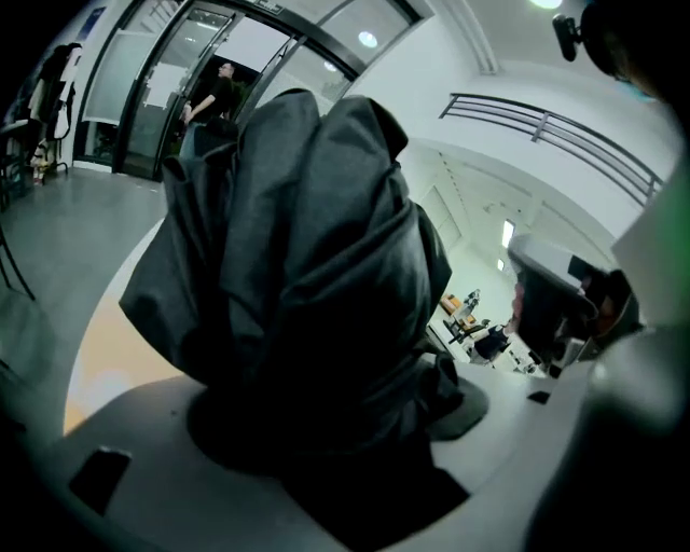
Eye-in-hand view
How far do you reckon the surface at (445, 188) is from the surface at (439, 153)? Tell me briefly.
0.90 metres or so.

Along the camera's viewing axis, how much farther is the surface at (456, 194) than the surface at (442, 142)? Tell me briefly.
About 1.57 metres further away.

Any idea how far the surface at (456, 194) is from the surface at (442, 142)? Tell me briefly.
About 2.07 metres, straight-line.

